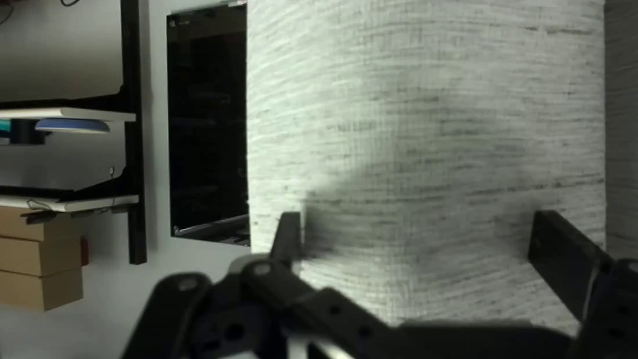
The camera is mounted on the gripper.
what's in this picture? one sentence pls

A black gripper is held over a pale, streaky-textured surface, with a glossy black panel, wall shelves and brown boxes off to the left.

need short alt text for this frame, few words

Black gripper above a pale textured surface

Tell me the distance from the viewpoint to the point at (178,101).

1.90m.

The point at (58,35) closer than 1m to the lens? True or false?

False.

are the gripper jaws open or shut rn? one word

Open

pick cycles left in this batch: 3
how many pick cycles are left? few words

3 pick cycles

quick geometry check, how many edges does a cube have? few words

12 edges

